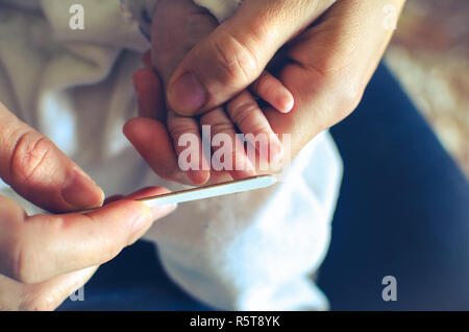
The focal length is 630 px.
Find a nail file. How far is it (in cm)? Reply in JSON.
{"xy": [208, 192], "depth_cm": 21.7}
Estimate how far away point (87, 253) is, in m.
0.226
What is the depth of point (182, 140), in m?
0.257
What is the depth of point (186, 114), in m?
0.264
